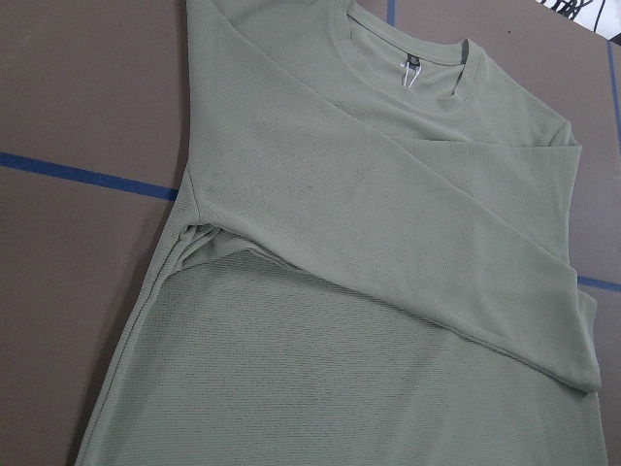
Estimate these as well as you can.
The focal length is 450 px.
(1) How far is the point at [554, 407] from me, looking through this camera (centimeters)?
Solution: Estimated at 47.4 cm.
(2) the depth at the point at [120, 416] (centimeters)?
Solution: 30.8 cm from the camera.
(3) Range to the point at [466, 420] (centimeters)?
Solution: It's roughly 42.3 cm from the lens.
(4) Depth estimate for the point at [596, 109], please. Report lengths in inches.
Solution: I'd say 25.4 in.
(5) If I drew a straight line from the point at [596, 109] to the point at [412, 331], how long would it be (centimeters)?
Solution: 47.1 cm
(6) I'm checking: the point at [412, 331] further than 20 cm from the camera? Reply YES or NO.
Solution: YES
